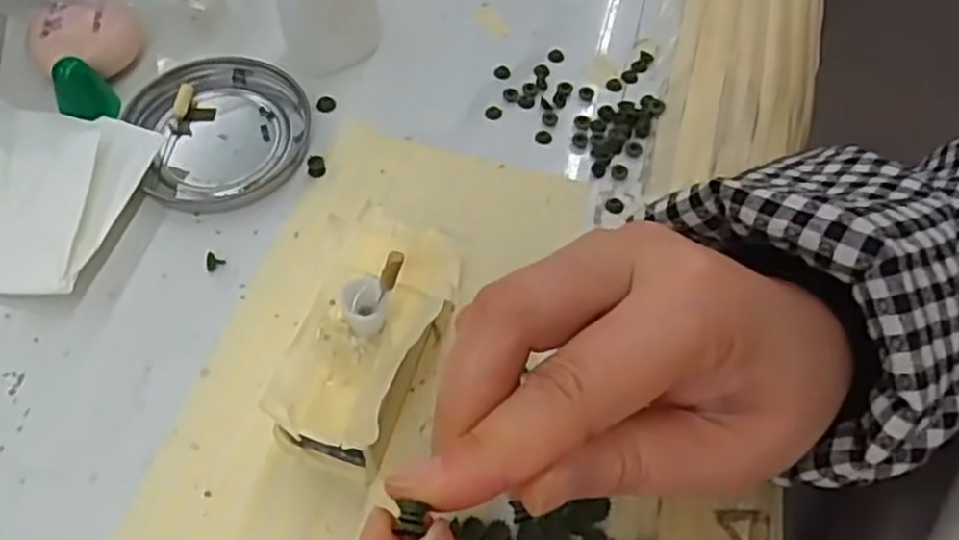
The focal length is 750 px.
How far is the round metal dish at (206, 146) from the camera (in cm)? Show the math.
Edge pixels: (123, 120), (311, 120)
Real size ≈ 8.1 cm
Size in the image = 311 - 123 = 188 px
Depth = focal length · real size / size in the image = 750 · 8.1 / 188 = 32.3 cm
